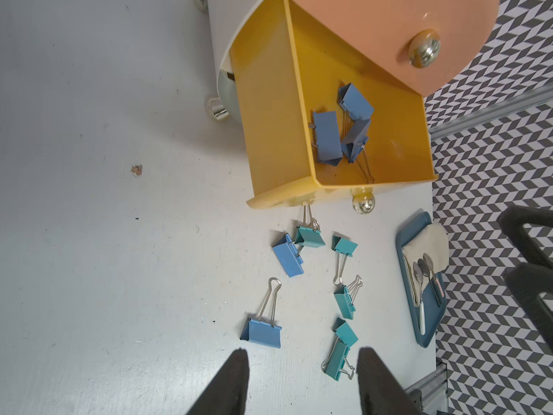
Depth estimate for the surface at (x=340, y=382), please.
around 37.6 centimetres
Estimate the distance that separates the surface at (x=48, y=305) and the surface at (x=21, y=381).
around 5.0 centimetres
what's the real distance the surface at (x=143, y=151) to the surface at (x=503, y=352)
around 93.7 centimetres
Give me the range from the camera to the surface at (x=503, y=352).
around 58.1 centimetres
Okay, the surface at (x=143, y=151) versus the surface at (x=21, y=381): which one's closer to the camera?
the surface at (x=21, y=381)
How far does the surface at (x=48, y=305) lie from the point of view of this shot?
around 19.1 centimetres
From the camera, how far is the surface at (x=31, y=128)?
around 20.2 centimetres
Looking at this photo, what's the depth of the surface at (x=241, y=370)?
around 8.1 centimetres
